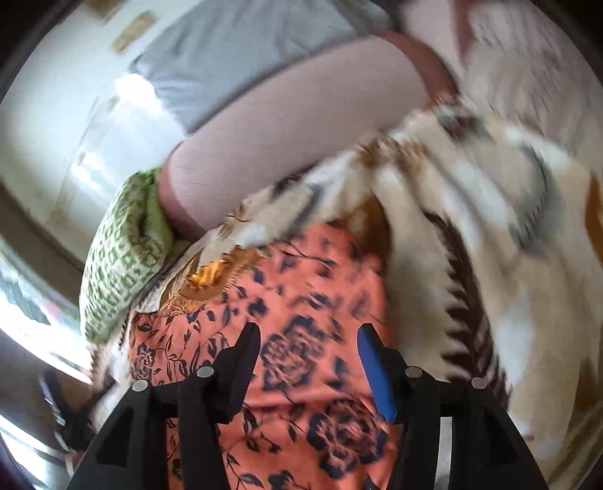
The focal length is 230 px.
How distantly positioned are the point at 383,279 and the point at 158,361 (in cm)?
34.4

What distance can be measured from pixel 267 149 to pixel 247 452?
488 mm

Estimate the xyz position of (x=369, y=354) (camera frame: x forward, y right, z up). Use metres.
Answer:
(0.096, 0.029, -0.040)

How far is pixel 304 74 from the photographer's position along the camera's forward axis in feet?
1.182

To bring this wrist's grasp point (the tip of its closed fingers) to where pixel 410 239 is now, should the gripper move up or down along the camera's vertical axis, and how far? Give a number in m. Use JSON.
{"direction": "up", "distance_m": 0.063}

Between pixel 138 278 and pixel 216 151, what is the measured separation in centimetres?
34.8

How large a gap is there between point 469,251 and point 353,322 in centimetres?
12.2

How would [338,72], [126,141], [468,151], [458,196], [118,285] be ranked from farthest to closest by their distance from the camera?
[126,141], [118,285], [338,72], [468,151], [458,196]

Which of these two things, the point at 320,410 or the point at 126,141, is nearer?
the point at 320,410

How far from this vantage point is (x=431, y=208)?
0.735ft

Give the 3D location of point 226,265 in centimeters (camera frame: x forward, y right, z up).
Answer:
(33.8, -12.0, 0.0)

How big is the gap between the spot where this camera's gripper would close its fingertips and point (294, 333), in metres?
0.084

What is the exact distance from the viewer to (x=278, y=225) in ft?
1.171

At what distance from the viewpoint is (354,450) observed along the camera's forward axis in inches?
5.17

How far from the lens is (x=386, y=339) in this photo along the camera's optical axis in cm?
16.5

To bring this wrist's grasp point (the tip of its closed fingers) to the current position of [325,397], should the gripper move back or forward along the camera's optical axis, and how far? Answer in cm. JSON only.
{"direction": "forward", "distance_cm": 3.1}

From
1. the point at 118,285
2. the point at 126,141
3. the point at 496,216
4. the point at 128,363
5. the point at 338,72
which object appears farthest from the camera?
the point at 126,141

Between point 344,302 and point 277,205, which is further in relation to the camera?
point 277,205

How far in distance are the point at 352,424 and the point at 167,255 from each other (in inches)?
21.01

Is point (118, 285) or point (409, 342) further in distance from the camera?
point (118, 285)

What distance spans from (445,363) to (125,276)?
623 millimetres

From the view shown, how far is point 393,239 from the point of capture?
23.5cm

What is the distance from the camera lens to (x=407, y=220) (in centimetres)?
23.3

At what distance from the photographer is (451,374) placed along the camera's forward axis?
137mm

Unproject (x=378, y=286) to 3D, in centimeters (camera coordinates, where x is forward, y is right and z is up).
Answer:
(18.5, 6.0, -1.8)

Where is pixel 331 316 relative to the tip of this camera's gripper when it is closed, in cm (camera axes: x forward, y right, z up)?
(6.7, 2.1, -0.8)

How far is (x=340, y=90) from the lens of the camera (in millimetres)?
357
